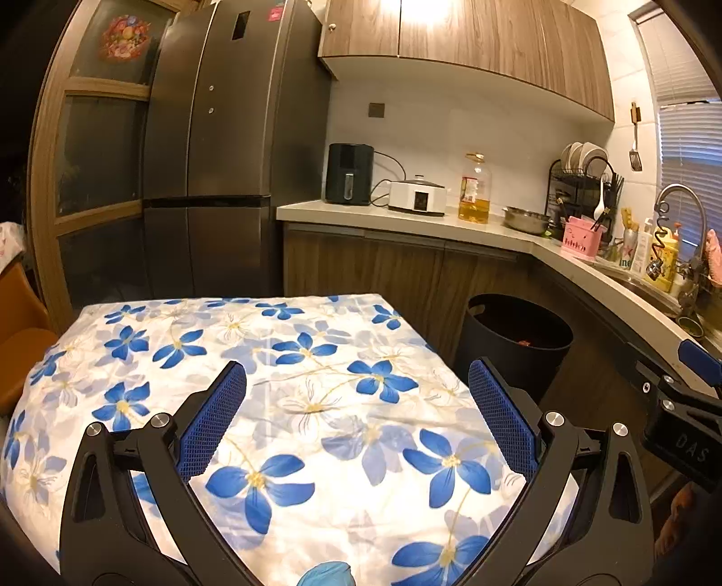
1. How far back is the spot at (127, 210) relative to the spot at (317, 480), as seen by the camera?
0.698 meters
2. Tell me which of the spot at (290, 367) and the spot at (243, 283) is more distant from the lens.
The spot at (243, 283)
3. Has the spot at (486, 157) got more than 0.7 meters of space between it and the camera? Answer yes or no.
Yes
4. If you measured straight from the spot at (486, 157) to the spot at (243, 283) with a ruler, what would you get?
1.364 meters
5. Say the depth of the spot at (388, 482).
0.224 meters
